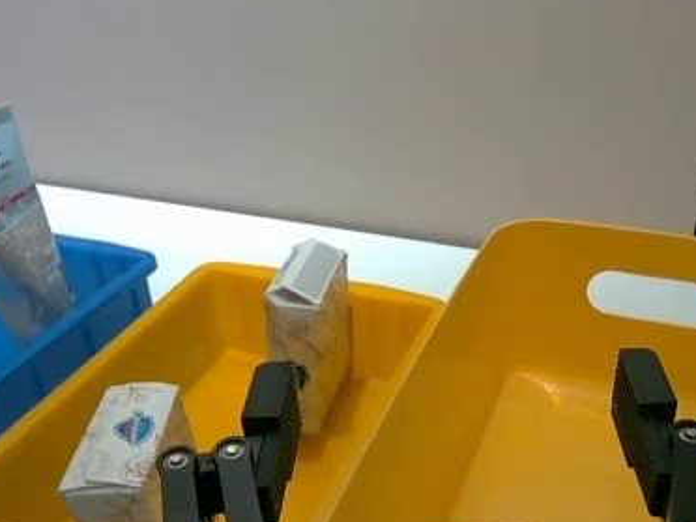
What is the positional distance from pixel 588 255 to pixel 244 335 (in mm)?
246

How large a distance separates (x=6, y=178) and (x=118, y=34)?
247 mm

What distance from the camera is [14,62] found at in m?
0.76

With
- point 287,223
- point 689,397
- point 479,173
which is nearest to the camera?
point 689,397

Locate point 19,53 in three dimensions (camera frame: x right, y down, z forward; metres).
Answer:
(-0.310, -0.197, 0.747)

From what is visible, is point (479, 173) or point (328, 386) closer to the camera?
point (328, 386)

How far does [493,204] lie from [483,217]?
0.052 feet

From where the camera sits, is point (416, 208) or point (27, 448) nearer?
point (27, 448)

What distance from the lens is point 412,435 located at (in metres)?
0.34

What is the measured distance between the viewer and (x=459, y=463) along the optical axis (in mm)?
410

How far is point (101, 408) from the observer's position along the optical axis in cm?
33.2

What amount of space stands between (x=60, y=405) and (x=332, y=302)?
15.4 cm

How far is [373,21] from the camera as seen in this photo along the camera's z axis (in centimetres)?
57.2

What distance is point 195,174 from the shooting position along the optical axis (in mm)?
734

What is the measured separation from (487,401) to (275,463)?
0.32m

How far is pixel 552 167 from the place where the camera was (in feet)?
1.86

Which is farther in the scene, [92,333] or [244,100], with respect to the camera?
[244,100]

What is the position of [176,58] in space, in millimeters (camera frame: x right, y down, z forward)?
(-147, -175, 671)

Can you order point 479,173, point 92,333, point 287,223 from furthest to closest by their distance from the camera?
point 287,223 → point 479,173 → point 92,333

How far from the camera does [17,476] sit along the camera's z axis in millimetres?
380

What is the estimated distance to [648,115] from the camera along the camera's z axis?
1.691ft

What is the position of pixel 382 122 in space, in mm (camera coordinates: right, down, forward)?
(30, -113, 613)

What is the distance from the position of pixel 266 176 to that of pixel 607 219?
31.0cm
